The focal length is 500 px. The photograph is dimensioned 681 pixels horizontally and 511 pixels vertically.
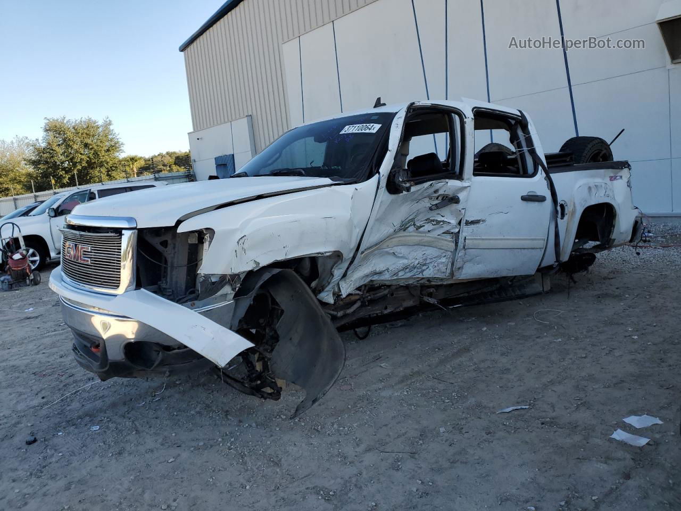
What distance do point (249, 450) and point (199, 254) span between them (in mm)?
1206

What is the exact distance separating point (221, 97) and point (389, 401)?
63.6ft

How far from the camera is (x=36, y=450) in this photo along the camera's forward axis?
10.3 feet

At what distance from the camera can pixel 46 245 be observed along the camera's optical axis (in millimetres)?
11297

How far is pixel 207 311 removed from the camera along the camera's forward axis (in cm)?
273

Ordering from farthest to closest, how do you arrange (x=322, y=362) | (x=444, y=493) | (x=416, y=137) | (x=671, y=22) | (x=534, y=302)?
(x=671, y=22) > (x=534, y=302) > (x=416, y=137) > (x=322, y=362) > (x=444, y=493)

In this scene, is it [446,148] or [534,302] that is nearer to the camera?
[446,148]

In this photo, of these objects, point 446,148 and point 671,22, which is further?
point 671,22

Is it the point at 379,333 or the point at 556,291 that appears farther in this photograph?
the point at 556,291

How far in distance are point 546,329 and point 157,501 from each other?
11.7 ft

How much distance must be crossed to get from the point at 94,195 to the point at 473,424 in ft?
34.9

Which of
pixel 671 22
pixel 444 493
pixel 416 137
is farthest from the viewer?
pixel 671 22

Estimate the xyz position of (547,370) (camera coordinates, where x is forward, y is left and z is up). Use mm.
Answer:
(3740, -1545, -855)

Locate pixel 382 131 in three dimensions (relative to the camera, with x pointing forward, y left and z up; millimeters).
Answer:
(3701, -308, 912)

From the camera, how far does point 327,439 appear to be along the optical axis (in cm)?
305

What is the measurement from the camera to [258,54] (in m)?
17.7

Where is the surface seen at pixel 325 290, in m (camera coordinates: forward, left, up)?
(3.41, 0.10, -0.24)

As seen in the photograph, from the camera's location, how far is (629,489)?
7.64 ft

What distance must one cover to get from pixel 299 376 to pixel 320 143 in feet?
6.22

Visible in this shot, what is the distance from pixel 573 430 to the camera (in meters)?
2.87

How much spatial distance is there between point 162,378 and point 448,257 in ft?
7.59

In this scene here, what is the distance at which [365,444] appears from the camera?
2951 millimetres

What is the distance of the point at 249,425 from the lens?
329 cm
